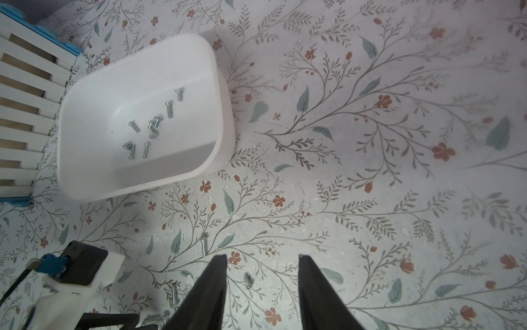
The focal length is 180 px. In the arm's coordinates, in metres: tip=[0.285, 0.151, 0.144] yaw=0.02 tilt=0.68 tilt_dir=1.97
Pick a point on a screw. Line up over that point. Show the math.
Screw: pixel (167, 103)
Spot straight below the gripper: (293, 225)
Error right in the image ≈ -0.187 m
Error up in the image ≈ 0.160 m
Image right, in the arm's axes = (cos(yaw), sin(yaw)) = (cos(0.02), sin(0.02)) = (1.000, 0.020)
Image up, in the arm's axes = (-sin(yaw), cos(yaw)) = (-0.020, 1.000)
Move = error right × image right + error up × image up = -0.187 × (1.000, 0.020) + 0.160 × (-0.020, 1.000) = (-0.190, 0.156) m
Goal = tip + move = (0.285, 0.151) + (-0.190, 0.156) = (0.095, 0.307) m
Distance to move = √((-0.190)² + 0.156²) = 0.246 m
Already lined up (within 0.02 m)? 0.246 ≥ 0.02, so no
